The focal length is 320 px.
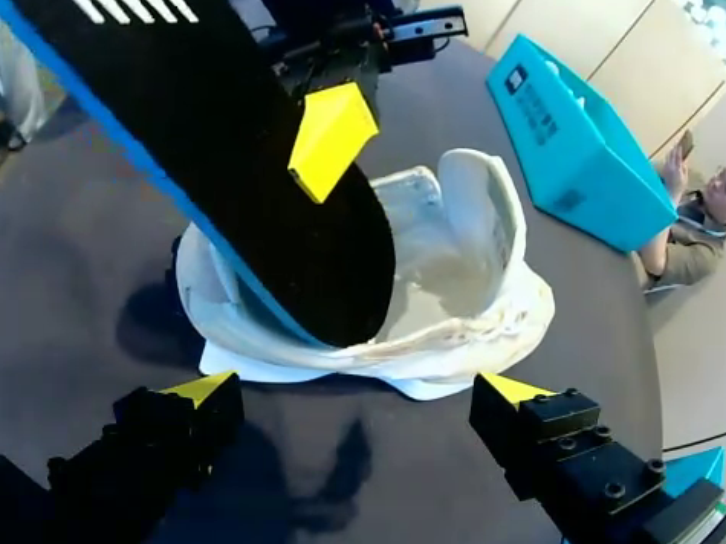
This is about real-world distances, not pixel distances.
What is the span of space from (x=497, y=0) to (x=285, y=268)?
220.8cm

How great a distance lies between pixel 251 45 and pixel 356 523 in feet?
0.873

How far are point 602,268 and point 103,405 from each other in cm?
62.6

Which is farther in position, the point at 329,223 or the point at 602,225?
the point at 602,225

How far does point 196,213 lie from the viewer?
68 millimetres

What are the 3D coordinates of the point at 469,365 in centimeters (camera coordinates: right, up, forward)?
(7.0, -6.2, 19.8)

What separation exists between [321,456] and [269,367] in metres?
0.072

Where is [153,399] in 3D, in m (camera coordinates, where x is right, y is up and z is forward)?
(-0.061, -0.038, 0.075)

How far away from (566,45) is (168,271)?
252.0 centimetres

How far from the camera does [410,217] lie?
17.4cm

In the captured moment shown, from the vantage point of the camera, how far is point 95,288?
17.8 centimetres

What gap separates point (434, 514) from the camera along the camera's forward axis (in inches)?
7.55

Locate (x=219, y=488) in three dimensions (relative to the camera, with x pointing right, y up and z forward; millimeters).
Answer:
(-91, -140, 158)

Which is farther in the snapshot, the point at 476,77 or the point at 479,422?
the point at 476,77

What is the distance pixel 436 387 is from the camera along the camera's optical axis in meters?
0.219

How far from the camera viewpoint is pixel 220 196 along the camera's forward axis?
73mm

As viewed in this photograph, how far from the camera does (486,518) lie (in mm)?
199

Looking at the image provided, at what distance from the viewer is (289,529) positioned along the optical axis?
0.159 meters

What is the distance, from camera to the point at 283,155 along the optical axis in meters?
0.093

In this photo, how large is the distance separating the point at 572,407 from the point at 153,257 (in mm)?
257

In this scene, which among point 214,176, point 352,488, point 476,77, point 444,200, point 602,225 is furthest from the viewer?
point 476,77

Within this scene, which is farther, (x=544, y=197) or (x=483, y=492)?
(x=544, y=197)

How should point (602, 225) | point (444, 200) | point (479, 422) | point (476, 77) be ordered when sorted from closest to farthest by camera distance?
point (479, 422) → point (444, 200) → point (602, 225) → point (476, 77)
